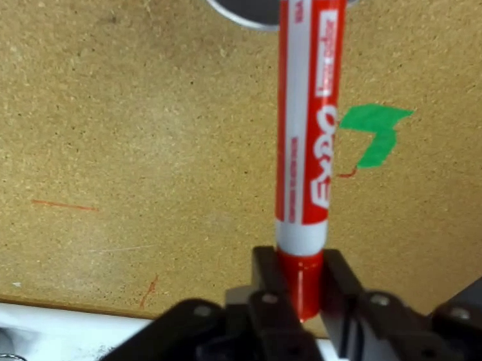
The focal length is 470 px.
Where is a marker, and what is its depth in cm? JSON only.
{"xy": [310, 20], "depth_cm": 12.5}
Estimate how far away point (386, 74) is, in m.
0.36
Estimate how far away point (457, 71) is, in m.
0.38
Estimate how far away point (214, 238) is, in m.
0.46
